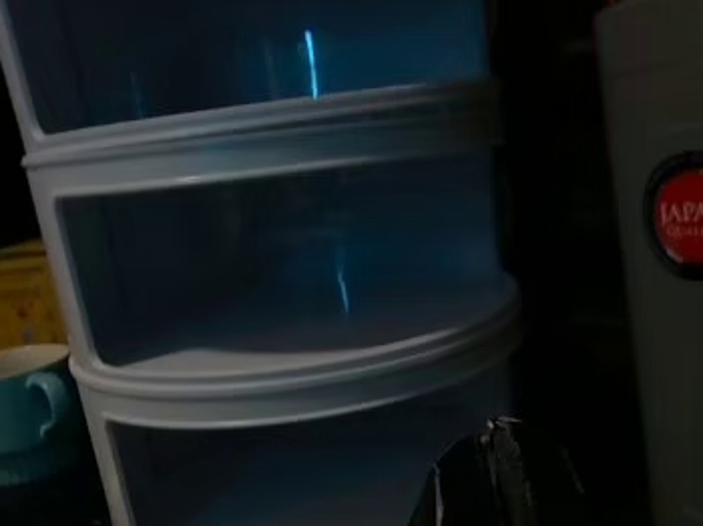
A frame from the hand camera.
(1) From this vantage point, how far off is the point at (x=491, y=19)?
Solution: Depth: 43.3cm.
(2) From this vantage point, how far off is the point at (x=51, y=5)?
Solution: The depth is 37.3cm.
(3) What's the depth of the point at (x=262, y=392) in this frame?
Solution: 33.3cm, roughly.
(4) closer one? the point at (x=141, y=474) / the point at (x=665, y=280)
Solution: The point at (x=665, y=280) is nearer the lens.
